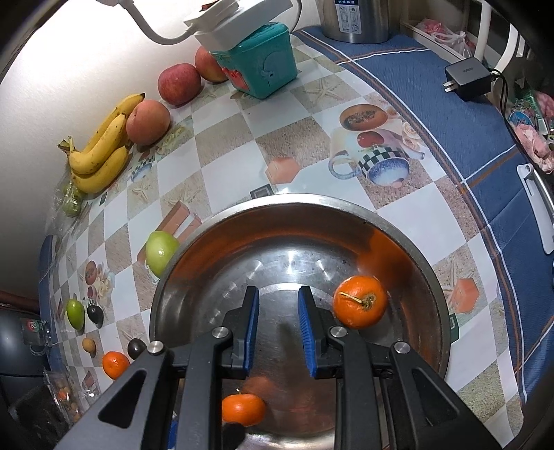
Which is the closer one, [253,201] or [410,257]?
[410,257]

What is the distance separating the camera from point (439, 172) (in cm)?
14.8

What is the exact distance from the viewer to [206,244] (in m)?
0.166

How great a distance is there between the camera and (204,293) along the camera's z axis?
0.180 meters

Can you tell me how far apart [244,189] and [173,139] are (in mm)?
161

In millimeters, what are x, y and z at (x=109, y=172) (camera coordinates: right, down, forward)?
(-281, -111, 263)

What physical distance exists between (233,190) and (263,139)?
64 mm

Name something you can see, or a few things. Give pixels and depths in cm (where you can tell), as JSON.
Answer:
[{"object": "charger", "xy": [467, 78]}, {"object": "teal box", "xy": [263, 68], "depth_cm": 18.4}, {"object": "stemmed mandarin", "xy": [360, 306], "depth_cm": 11.8}, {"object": "green apple", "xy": [161, 251], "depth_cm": 17.0}, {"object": "steel bowl", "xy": [242, 215], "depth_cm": 15.7}]

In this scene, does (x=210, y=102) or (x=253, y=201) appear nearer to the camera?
(x=253, y=201)

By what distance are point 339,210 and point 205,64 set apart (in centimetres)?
30.1

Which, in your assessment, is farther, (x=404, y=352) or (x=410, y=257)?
(x=410, y=257)

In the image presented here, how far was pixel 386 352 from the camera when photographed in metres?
0.067

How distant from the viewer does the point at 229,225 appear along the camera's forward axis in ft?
0.532

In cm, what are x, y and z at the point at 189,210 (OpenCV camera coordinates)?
(-9.2, -2.9, 21.1)

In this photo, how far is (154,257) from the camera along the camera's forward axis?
0.169m

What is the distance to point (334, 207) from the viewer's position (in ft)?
0.447

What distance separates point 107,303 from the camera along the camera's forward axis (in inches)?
8.87

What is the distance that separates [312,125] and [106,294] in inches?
13.83
